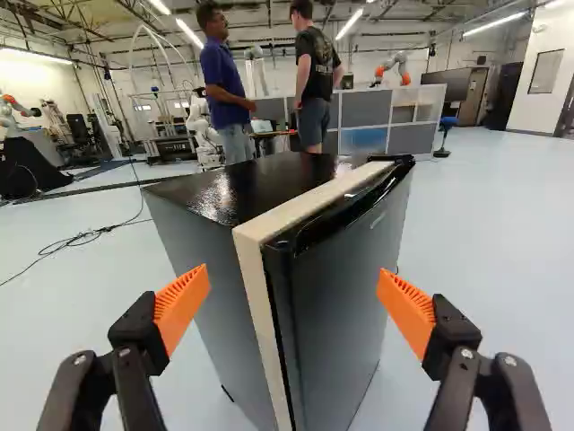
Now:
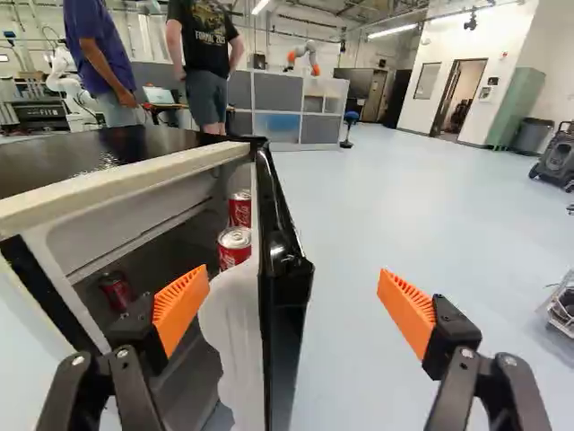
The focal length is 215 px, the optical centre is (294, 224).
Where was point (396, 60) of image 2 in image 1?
[500, 54]
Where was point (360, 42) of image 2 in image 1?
[452, 43]
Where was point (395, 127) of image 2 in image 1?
[503, 128]
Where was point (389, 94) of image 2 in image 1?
[493, 92]
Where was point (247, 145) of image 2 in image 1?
[392, 163]
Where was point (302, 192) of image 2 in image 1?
hidden
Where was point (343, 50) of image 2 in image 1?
[432, 54]
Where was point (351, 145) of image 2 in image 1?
[447, 153]
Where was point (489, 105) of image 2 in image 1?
out of view
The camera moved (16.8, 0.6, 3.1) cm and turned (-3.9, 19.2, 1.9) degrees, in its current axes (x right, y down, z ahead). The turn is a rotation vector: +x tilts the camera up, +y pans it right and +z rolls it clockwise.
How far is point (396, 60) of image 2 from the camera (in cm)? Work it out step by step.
In image 1: (500, 54)
Lens distortion: too large to triangulate
Depth ≈ 726.7 cm
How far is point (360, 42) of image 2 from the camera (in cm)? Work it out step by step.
In image 1: (452, 43)
Lens distortion: too large to triangulate
Depth ≈ 732.0 cm
